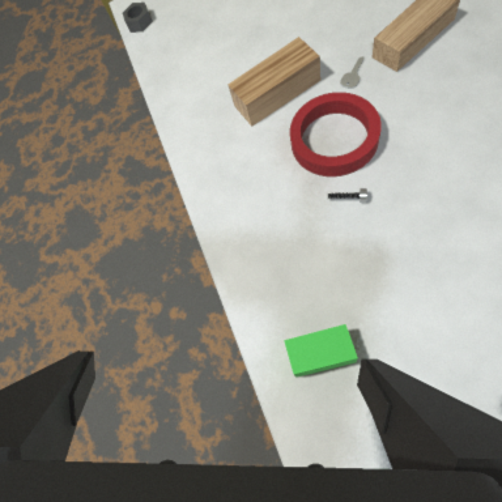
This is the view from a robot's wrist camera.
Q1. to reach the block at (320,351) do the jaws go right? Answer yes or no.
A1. Yes

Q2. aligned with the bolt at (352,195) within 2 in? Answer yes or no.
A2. No

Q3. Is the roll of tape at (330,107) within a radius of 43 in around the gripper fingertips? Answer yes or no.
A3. Yes

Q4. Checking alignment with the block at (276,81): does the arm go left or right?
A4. Right

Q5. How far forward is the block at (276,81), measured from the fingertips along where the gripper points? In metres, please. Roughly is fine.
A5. 0.41 m

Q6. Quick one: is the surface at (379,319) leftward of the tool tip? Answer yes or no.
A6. No

